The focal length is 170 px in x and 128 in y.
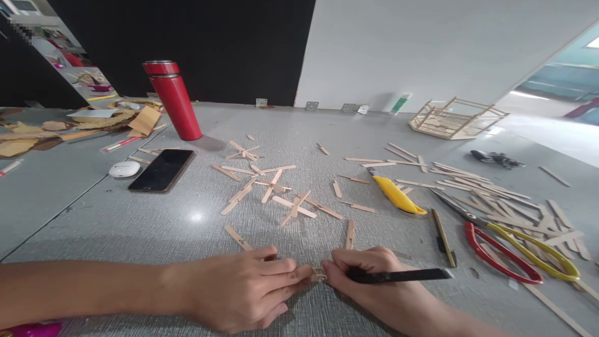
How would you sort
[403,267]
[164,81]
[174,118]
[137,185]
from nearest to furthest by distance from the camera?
[403,267] < [137,185] < [164,81] < [174,118]

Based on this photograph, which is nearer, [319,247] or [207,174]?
[319,247]

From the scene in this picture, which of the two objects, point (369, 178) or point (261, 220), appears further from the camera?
point (369, 178)

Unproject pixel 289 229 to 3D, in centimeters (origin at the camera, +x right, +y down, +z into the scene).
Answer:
(-1.8, 13.3, 26.9)

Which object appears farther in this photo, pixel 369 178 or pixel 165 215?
pixel 369 178

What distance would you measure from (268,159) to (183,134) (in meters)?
0.26

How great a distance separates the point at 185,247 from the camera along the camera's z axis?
0.681 feet

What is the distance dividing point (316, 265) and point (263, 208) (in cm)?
13.4

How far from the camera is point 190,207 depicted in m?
0.26

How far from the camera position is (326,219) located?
29.9cm

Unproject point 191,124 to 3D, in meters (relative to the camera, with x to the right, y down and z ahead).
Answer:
(-0.292, -0.160, 0.404)

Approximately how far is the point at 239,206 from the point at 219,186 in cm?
7.5

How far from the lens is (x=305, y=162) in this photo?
0.43m

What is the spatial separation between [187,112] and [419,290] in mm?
560

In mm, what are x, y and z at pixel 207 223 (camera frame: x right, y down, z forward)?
(-151, 121, 245)

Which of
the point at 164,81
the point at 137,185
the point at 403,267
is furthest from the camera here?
the point at 164,81

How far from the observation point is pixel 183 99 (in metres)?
0.35

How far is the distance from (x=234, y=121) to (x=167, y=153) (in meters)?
0.29

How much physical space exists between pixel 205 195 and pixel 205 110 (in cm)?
54.0

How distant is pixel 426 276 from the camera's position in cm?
16.2

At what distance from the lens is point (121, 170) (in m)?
0.27

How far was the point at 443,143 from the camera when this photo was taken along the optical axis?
0.63m

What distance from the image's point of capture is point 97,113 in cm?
43.5
